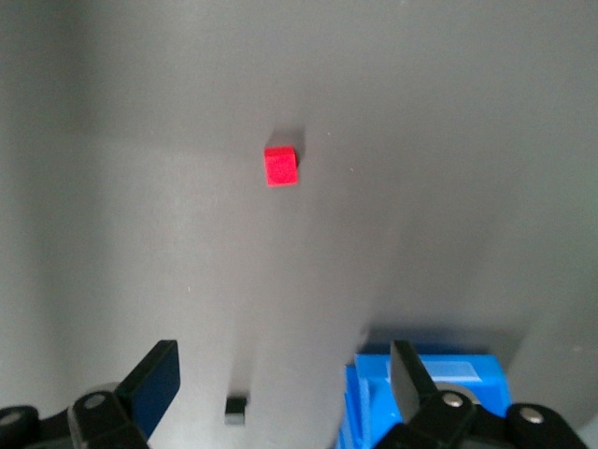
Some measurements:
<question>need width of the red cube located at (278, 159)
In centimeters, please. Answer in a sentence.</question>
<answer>Side to side, the width of the red cube located at (278, 159) is about 3.5 centimeters.</answer>
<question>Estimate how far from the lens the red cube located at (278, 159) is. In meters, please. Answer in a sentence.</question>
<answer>The distance between the lens and the red cube located at (278, 159) is 0.411 meters.</answer>
